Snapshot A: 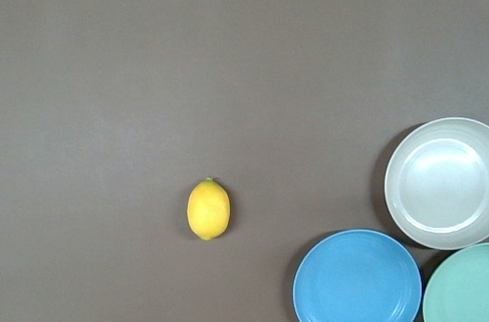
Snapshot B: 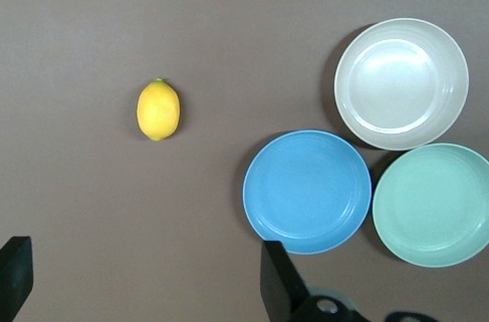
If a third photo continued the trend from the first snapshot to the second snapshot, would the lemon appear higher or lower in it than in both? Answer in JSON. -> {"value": "higher"}
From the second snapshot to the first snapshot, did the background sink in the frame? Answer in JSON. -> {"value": "yes"}
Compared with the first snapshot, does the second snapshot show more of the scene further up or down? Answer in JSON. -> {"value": "down"}
